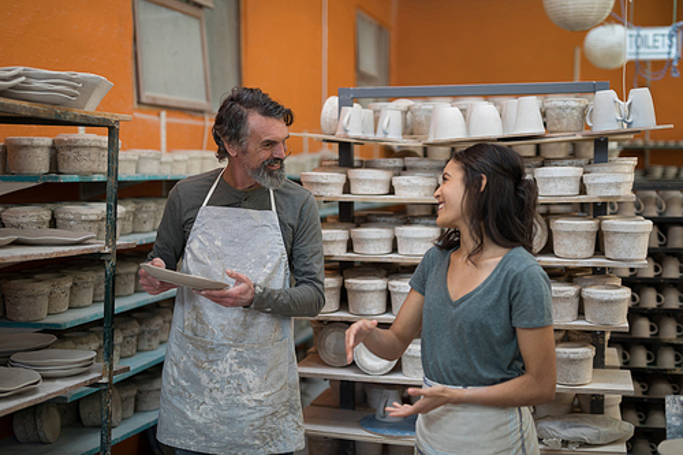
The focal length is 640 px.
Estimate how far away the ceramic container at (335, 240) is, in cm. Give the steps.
Opposite edges: (322, 237), (349, 237)
Physical size ≈ 12.9 cm
Apparent size = 349 - 322 = 27 px
Depth = focal length * physical size / apparent size = 640 * 12.9 / 27 = 305.8 cm
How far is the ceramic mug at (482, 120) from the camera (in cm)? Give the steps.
Opposite edges: (466, 121), (501, 121)
Physical size ≈ 15.8 cm
Apparent size = 501 - 466 = 35 px
Depth = focal length * physical size / apparent size = 640 * 15.8 / 35 = 288.9 cm
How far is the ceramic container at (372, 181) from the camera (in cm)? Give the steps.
Opposite edges: (347, 175), (392, 175)
Physical size ≈ 21.4 cm
Apparent size = 392 - 347 = 45 px
Depth = focal length * physical size / apparent size = 640 * 21.4 / 45 = 304.4 cm
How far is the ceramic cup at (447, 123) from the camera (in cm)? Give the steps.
Opposite edges: (430, 124), (465, 124)
Physical size ≈ 16.5 cm
Apparent size = 465 - 430 = 35 px
Depth = focal length * physical size / apparent size = 640 * 16.5 / 35 = 301.7 cm
